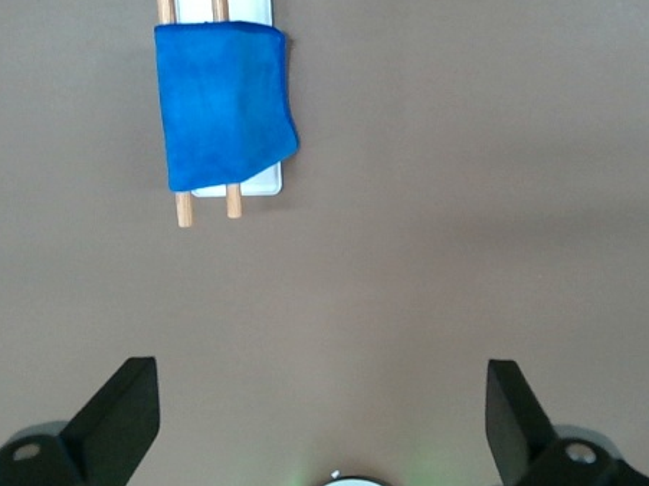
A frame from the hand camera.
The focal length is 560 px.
The gap from the gripper tips to the blue towel at pixel (229,127) is around 0.397 m.
